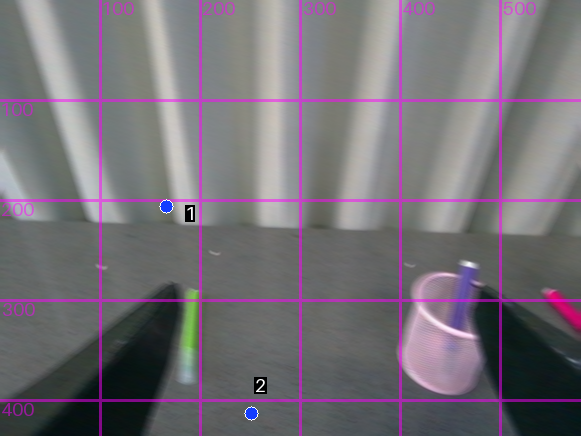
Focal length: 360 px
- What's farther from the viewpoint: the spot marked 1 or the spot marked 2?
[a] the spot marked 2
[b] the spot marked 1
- b
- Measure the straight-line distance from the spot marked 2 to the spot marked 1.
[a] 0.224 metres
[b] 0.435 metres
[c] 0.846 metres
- b
